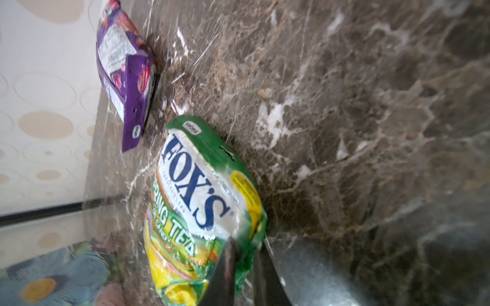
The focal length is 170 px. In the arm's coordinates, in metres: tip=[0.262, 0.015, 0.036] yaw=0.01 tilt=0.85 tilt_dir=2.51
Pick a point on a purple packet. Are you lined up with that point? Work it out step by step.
Purple packet: at (126, 67)
Where the gripper would land if lowered vertically: (242, 249)
Offset right in the image ≈ -0.145 m
Offset up in the image ≈ 0.132 m
Image right, in the arm's axes = (cos(yaw), sin(yaw)) = (cos(0.01), sin(0.01)) = (1.000, 0.010)
Image up, in the arm's axes = (-sin(yaw), cos(yaw)) = (-0.010, 1.000)
Move = offset right * image right + offset up * image up = -0.145 * (1.000, 0.010) + 0.132 * (-0.010, 1.000) = (-0.146, 0.131) m
New position = tip + move = (0.262, 0.015) + (-0.146, 0.131) = (0.116, 0.146) m
Distance to move = sqrt((-0.146)^2 + 0.131^2) = 0.196 m
Lined up (within 0.02 m)? 0.196 >= 0.02, so no
